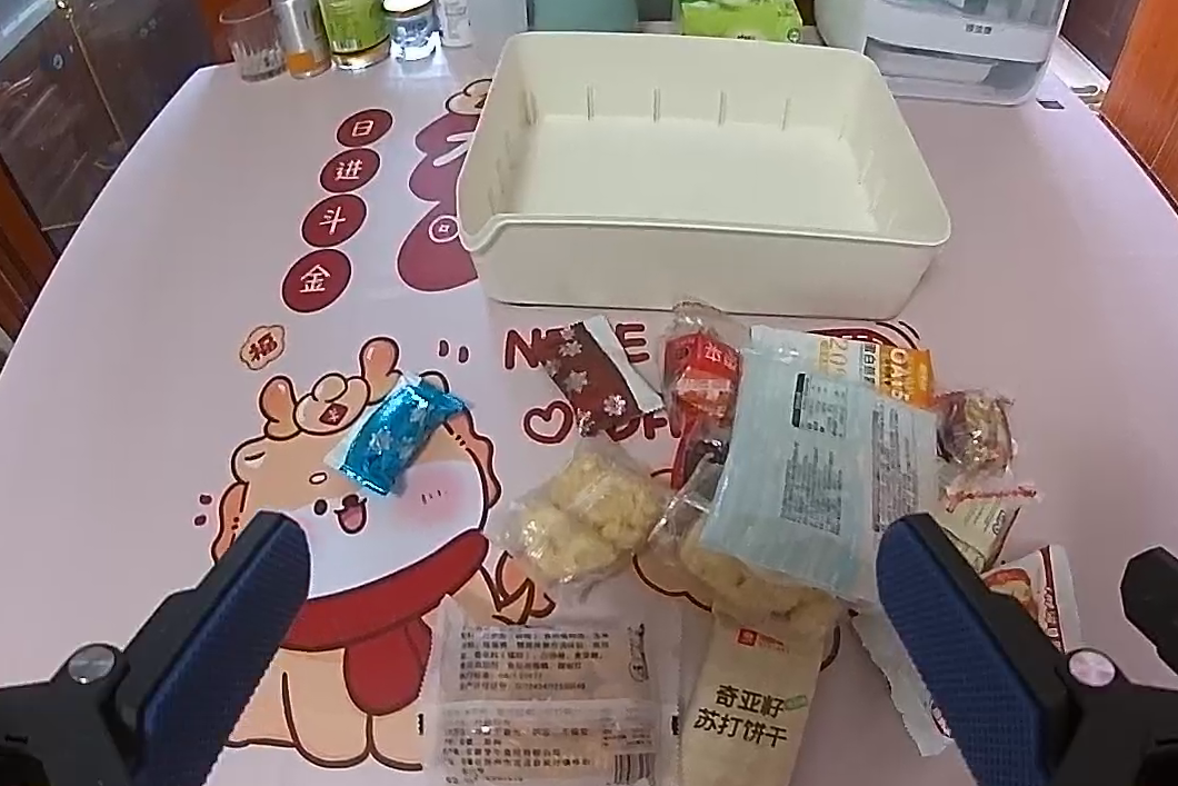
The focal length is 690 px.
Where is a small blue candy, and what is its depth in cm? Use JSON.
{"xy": [396, 437], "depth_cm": 37.6}
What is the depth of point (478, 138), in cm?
44.8
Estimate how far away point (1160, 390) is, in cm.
39.7
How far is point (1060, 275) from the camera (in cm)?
47.7
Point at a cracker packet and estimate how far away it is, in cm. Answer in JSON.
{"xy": [741, 728], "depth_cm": 27.7}
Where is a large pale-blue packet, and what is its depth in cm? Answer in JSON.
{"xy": [820, 467], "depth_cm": 31.6}
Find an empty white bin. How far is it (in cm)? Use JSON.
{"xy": [692, 160], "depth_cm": 56.4}
